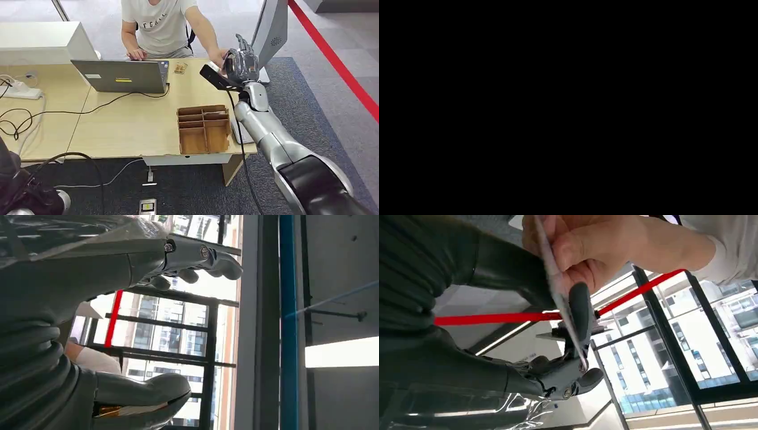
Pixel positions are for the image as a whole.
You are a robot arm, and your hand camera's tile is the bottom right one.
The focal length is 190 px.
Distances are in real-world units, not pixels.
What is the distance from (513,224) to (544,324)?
6.505 feet

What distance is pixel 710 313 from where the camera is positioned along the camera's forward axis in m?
2.676

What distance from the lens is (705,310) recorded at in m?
2.715

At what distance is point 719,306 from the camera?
9.160ft

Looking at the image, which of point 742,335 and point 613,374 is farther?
point 613,374

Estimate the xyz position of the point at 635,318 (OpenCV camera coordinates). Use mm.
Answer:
(1243, -98, 3584)

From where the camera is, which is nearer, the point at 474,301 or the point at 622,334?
the point at 474,301

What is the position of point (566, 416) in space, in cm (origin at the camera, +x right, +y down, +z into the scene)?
(-3.0, 151.5, 314.9)

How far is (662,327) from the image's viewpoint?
9.979 ft

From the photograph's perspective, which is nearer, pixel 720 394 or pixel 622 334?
pixel 720 394

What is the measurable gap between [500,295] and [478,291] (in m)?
0.343

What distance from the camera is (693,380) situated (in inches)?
110.82

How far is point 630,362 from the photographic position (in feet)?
12.198

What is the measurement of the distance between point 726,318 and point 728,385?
0.940 meters

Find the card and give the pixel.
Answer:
(557,291)

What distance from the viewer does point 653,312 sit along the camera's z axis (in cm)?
312.9

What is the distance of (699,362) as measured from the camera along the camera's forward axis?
2947 mm

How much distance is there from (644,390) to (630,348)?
0.831 m
